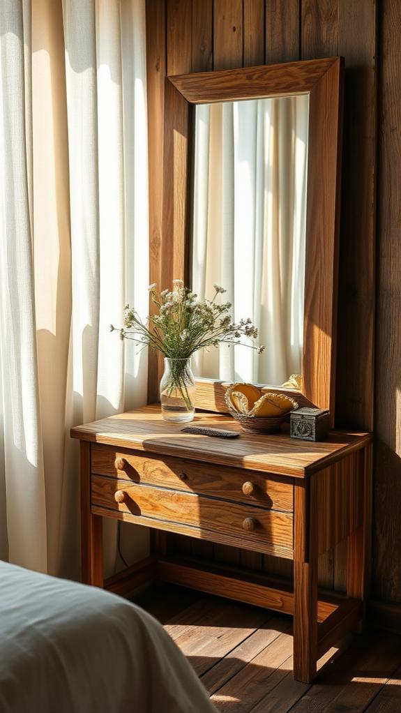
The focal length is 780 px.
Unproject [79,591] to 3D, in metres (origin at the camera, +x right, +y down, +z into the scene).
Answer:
(-0.23, 0.45, 1.49)

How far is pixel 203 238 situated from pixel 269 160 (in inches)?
14.8

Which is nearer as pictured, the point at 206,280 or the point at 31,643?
the point at 31,643

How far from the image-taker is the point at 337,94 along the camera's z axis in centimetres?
253

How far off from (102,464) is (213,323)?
2.01ft

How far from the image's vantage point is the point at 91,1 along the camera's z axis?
8.57 feet

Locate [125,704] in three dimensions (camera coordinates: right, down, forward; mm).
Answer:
(-135, 629, 1411)

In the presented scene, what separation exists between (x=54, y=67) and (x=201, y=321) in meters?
0.97

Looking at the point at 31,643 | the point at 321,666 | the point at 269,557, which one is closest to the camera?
the point at 31,643

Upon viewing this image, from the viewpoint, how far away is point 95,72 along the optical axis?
2.64m

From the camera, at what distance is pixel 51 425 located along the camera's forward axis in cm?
265

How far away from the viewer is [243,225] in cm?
276

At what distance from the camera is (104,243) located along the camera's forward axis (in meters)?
2.84

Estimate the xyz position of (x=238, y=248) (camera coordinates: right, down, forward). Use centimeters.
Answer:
(14, -38, 278)

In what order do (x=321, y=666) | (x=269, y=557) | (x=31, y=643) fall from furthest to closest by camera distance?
(x=269, y=557) > (x=321, y=666) > (x=31, y=643)

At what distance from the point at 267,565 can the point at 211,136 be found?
5.30 ft

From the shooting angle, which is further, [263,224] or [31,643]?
[263,224]

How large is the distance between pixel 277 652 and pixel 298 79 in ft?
6.23

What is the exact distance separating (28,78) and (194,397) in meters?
1.17

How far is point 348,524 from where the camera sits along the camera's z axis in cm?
257

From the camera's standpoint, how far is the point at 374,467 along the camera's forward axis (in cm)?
271

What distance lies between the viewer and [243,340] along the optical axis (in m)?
2.78
